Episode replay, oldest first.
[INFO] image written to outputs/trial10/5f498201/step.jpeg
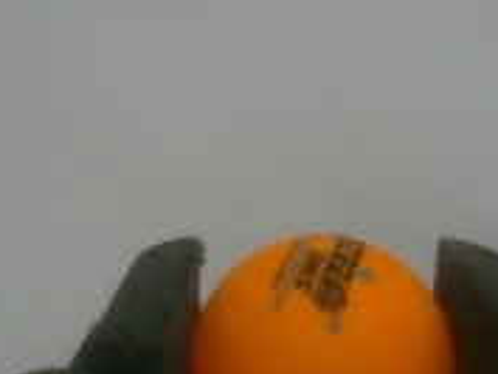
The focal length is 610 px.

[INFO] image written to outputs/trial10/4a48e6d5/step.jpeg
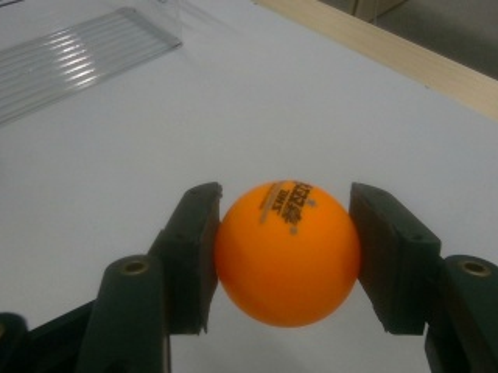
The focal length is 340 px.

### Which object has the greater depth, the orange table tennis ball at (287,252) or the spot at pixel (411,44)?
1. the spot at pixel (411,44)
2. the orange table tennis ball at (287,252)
1

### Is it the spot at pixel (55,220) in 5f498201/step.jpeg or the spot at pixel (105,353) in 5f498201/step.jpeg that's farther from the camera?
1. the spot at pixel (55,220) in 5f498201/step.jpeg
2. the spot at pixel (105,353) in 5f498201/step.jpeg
1

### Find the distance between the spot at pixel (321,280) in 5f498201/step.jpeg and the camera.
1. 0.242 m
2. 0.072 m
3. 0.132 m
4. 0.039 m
2

